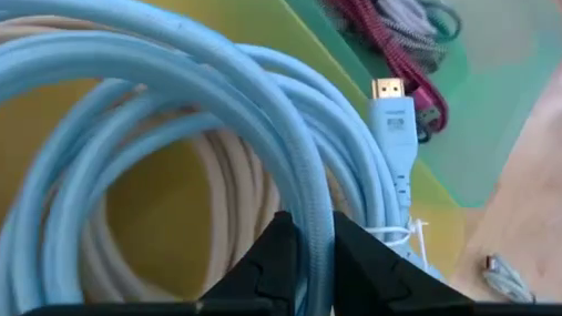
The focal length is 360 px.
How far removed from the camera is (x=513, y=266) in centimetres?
30.0

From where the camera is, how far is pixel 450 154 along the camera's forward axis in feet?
0.92

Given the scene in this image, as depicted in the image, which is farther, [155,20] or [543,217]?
[543,217]

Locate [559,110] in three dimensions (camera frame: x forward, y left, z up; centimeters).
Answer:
(36.3, -28.0, 4.8)

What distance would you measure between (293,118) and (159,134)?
0.05m

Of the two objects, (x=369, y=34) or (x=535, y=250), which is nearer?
(x=369, y=34)

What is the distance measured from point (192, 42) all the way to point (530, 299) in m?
0.35

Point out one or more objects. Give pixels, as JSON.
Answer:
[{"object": "light blue USB-C cable coil", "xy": [139, 91]}]

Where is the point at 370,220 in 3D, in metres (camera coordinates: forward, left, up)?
(0.122, -0.030, -0.021)

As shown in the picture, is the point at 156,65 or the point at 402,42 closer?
the point at 156,65

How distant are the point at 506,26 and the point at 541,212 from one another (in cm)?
17.5

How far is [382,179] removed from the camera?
126mm

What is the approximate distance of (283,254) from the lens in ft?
0.25

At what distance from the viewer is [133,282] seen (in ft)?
0.47

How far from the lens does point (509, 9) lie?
34.3 centimetres

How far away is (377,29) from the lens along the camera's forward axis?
0.737 feet

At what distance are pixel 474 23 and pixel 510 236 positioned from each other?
0.18 metres

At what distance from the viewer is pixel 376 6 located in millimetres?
232
